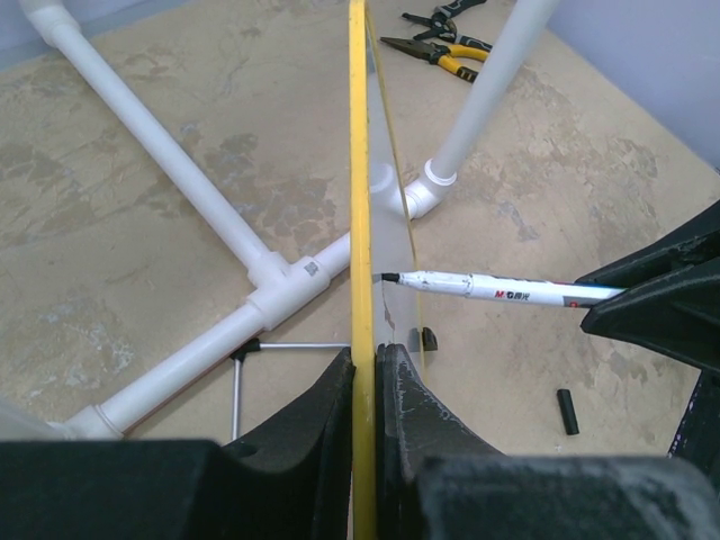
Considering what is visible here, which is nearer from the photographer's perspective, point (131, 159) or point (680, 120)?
point (131, 159)

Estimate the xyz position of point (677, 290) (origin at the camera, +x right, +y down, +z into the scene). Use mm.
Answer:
(130, 9, 186)

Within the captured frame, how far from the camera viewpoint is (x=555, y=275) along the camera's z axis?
0.51 metres

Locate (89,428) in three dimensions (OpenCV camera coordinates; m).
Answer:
(-0.177, 0.104, 0.331)

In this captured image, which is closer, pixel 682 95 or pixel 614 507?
pixel 614 507

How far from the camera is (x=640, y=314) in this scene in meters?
0.19

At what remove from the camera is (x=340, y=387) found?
0.366 ft

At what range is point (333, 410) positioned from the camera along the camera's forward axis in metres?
0.10

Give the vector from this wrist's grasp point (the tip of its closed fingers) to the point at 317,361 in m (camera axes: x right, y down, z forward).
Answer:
(-0.039, 0.051, 0.261)

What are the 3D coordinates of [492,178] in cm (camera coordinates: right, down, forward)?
(15.4, -10.6, 55.0)

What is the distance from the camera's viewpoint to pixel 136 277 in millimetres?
406

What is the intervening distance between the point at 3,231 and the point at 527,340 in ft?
1.50

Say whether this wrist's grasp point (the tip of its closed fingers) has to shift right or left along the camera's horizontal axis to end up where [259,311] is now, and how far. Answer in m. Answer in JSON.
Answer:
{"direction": "left", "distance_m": 0.084}

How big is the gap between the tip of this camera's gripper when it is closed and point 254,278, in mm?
274

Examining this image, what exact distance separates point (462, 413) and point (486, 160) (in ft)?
0.98

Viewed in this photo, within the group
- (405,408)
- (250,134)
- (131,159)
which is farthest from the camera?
(250,134)

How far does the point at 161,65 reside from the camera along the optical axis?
1.667 ft

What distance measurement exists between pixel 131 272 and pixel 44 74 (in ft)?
0.73

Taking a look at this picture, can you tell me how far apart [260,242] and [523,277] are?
0.27 meters

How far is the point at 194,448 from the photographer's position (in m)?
0.04

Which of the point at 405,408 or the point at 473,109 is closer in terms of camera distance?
the point at 405,408

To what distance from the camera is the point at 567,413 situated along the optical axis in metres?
0.43

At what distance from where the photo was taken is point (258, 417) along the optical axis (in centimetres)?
38.0

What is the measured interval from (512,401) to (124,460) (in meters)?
0.44

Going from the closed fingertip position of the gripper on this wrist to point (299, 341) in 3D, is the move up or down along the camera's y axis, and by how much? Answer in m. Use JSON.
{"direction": "down", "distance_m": 0.035}

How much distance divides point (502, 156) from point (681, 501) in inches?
22.82

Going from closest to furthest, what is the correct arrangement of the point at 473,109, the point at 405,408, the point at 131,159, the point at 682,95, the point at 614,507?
the point at 614,507, the point at 405,408, the point at 473,109, the point at 131,159, the point at 682,95
